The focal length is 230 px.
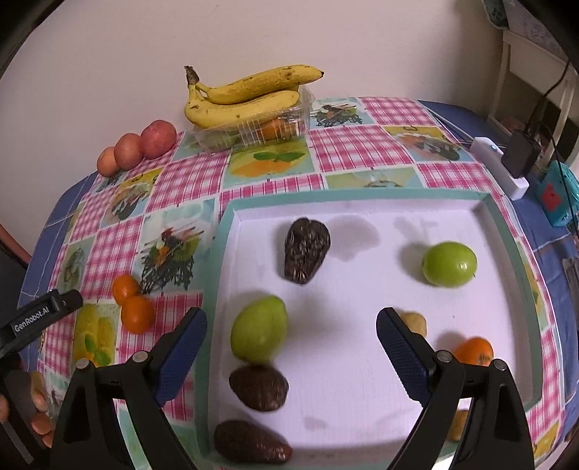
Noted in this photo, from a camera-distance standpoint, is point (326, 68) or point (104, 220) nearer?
point (104, 220)

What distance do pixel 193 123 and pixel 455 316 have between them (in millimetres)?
386

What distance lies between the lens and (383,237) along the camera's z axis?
198mm

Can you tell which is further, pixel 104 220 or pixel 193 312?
pixel 104 220

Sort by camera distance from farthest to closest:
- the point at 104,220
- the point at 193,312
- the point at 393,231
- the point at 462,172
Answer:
the point at 104,220, the point at 462,172, the point at 393,231, the point at 193,312

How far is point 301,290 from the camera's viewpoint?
7.17 inches

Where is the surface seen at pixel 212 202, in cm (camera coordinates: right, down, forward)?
(-9.2, -4.0, 25.8)

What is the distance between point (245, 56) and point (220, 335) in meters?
0.444

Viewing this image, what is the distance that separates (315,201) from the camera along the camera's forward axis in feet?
0.697

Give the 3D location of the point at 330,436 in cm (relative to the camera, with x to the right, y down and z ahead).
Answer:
(3.0, 14.4, 11.2)

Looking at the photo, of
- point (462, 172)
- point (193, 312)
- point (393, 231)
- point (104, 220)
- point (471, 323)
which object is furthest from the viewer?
point (104, 220)

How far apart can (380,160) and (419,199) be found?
0.078 meters

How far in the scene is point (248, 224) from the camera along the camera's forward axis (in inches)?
9.04

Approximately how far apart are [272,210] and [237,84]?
21.8 cm

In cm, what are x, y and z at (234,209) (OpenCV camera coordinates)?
(-5.5, -2.6, 21.9)

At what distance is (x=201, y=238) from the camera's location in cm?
23.4

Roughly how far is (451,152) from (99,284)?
53.0 cm

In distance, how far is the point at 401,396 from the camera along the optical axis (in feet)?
0.392

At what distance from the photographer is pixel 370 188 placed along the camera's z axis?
19.9 centimetres

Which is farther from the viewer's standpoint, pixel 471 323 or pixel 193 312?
pixel 471 323

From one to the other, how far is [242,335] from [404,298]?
0.424 ft

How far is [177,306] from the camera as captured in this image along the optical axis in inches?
7.59

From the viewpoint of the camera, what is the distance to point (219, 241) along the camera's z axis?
0.195 metres
